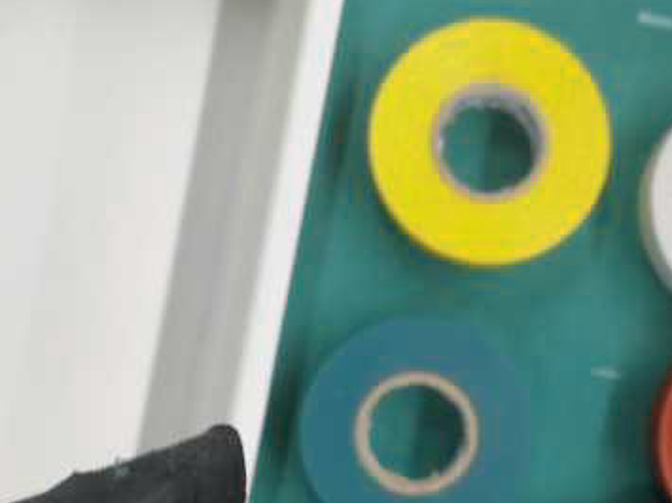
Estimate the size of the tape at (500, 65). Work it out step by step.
Physical size: about 7.7 cm
Opposite edges: (490, 19), (490, 265)
Size in pixels = 265 - 19 = 246 px
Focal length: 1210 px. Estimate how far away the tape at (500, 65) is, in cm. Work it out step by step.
Distance from the camera = focal length * physical size / size in pixels = 1210 * 7.7 / 246 = 37.9 cm
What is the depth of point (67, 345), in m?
0.389
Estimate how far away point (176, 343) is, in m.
0.393
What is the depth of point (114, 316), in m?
0.391
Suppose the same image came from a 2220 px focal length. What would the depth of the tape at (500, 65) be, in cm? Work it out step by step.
Distance from the camera = focal length * physical size / size in pixels = 2220 * 7.7 / 246 = 69.5 cm
